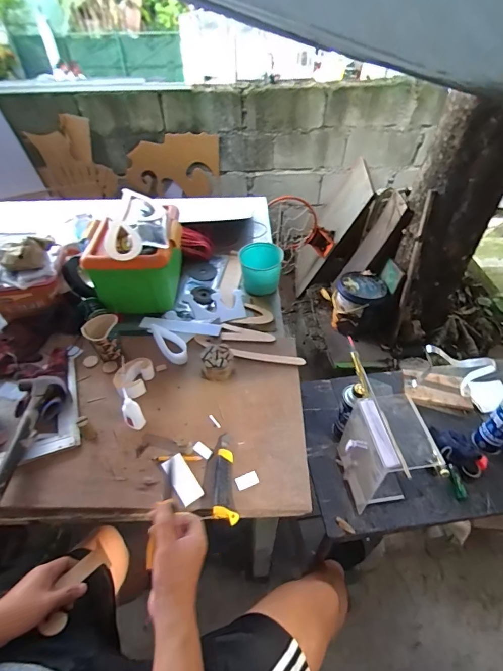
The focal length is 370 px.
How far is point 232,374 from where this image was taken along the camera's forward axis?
33.28 inches

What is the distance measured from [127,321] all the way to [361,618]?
1148 millimetres

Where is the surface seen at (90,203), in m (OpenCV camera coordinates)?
(-0.609, -0.498, 1.400)

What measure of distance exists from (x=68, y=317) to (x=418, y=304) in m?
1.467

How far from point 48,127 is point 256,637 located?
2.138 meters

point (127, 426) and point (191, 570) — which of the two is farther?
point (127, 426)

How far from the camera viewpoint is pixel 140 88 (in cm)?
170.4

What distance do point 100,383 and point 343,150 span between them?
1871 millimetres

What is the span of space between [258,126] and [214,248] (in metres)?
1.068

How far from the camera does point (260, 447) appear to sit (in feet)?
2.387

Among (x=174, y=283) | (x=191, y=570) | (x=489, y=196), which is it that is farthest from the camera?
(x=489, y=196)

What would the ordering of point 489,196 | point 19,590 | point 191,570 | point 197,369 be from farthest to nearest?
1. point 489,196
2. point 197,369
3. point 19,590
4. point 191,570

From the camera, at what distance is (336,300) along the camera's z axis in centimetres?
178.5

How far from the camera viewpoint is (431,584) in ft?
3.918

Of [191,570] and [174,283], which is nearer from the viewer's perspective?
[191,570]

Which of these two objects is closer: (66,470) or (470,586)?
(66,470)

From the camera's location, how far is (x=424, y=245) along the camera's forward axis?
1.565 m

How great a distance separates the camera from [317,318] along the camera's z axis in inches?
76.12

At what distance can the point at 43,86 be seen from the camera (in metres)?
1.657

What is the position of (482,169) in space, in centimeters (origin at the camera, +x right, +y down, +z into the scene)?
(84.1, -60.4, 134.7)

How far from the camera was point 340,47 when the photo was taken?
1.036 m

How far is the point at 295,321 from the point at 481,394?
114.2cm

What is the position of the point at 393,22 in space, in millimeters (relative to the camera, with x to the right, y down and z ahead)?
(330, -728, 862)
